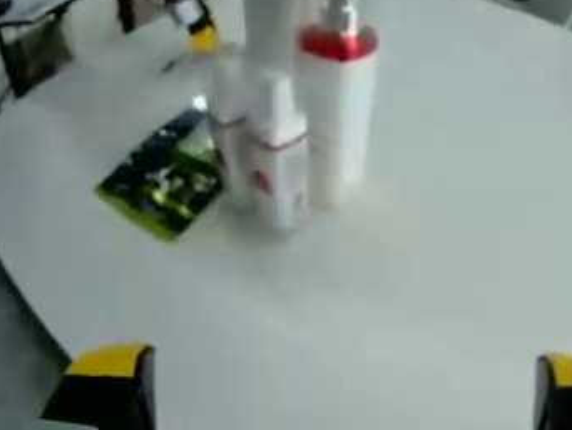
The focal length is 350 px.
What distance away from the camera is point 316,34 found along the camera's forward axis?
181 mm

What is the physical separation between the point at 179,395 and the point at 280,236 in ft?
0.42

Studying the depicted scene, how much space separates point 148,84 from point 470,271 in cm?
43.1

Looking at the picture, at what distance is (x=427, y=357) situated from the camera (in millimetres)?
183

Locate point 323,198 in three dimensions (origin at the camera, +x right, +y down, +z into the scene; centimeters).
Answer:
(2.7, -1.2, 25.6)

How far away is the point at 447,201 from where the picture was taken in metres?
0.26

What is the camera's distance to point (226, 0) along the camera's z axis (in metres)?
0.70

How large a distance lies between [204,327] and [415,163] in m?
0.22

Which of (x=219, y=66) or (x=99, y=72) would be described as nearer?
(x=219, y=66)

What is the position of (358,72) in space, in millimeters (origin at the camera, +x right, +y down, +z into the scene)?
(40, -80, 185)

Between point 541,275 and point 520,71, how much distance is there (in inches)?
15.72

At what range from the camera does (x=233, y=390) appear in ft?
0.59

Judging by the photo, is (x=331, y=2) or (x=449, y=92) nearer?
(x=331, y=2)

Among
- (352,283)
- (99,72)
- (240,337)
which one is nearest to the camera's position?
(240,337)

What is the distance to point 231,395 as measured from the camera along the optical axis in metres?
0.18

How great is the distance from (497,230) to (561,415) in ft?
0.69

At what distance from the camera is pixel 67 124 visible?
37.9cm

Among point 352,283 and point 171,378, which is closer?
point 171,378

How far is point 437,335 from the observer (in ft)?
0.63

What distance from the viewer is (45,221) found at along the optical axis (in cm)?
27.1

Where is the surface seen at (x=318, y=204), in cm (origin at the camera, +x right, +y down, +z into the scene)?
(2.4, -0.7, 26.3)

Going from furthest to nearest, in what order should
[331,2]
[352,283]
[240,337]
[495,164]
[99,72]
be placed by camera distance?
[99,72], [495,164], [352,283], [240,337], [331,2]

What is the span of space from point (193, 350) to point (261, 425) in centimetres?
6.0
